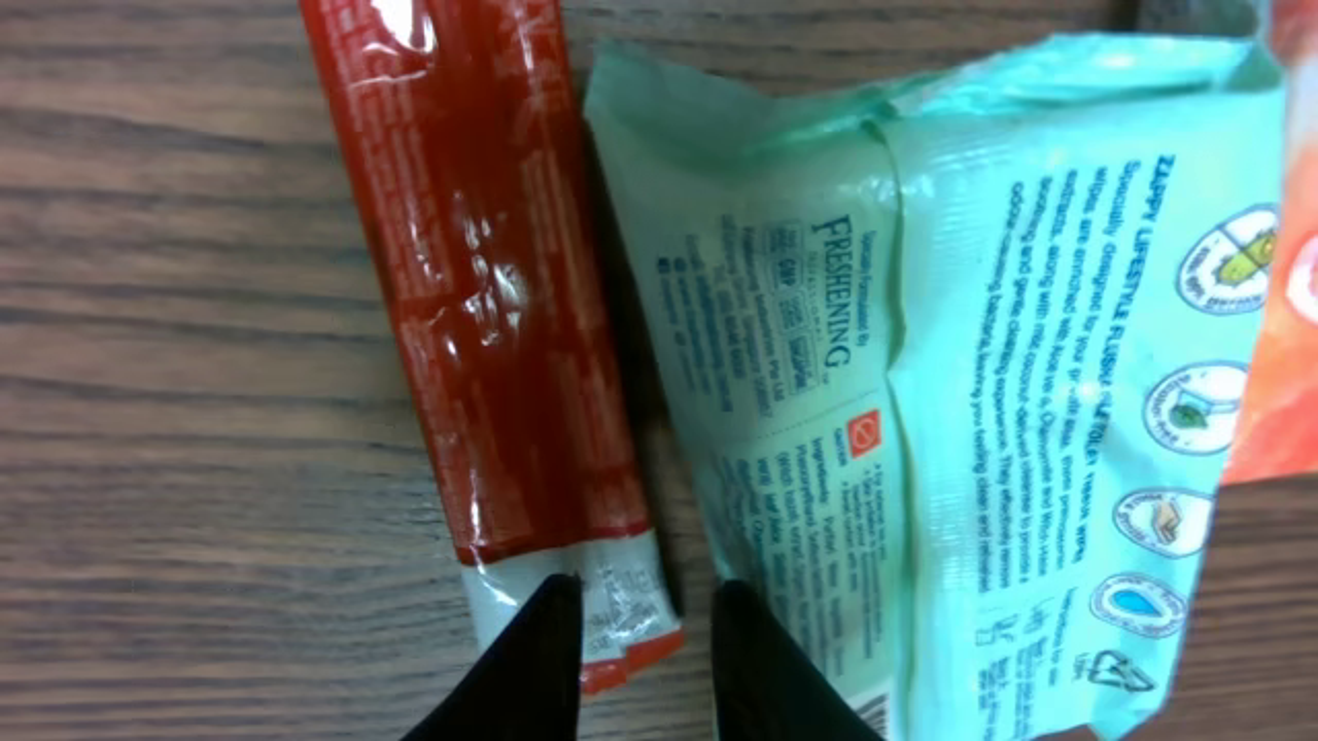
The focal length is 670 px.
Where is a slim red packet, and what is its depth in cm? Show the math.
Location: (474, 289)
Edges: (404, 359), (602, 304)
Size in the image = √((602 − 404)² + (359 − 304)²) = 205 px
Physical size ≈ 2.7 cm
Depth = focal length × physical size ÷ size in the image = 670 × 2.7 ÷ 205 = 8.8 cm
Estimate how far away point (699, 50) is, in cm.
8.8
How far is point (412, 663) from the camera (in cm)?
11.4
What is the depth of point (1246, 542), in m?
0.128
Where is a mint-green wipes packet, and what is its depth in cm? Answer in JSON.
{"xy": [968, 371], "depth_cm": 8.4}
